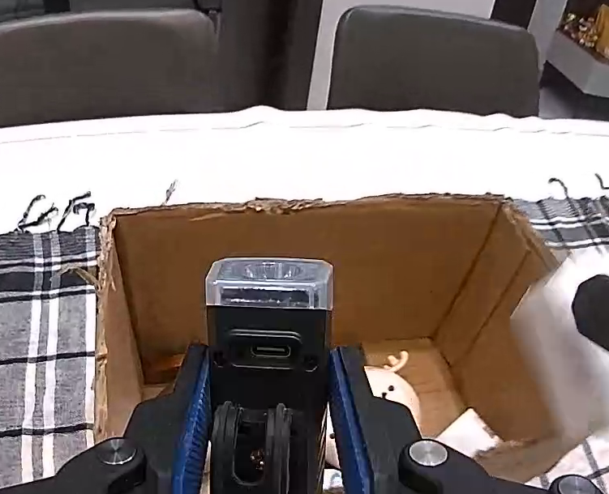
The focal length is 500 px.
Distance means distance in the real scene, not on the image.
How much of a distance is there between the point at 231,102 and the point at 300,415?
1.766 m

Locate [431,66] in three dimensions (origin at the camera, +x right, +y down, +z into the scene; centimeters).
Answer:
(18.7, -26.0, 67.3)

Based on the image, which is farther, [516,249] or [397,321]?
[397,321]

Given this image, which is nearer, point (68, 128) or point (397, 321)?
point (397, 321)

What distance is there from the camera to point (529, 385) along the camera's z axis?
0.272 m

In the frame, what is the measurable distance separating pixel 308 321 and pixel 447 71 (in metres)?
0.671

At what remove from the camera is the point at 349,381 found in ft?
0.333

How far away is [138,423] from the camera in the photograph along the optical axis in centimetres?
8.6

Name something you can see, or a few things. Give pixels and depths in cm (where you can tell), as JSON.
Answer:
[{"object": "black clip-on light", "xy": [269, 333], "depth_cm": 10.7}, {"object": "adapter", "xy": [561, 357]}, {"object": "open cardboard box", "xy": [472, 284], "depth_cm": 32.6}]

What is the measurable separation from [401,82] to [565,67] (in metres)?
2.255

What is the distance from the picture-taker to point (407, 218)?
276 millimetres

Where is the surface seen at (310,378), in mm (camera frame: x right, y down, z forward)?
(1, 29, 108)

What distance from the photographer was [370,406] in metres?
0.093

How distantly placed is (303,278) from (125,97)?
20.63 inches

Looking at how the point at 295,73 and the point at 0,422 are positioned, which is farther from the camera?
the point at 295,73

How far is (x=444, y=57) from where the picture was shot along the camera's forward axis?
0.675 meters

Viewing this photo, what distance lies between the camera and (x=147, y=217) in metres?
0.233

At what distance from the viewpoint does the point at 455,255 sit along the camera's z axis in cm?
31.1
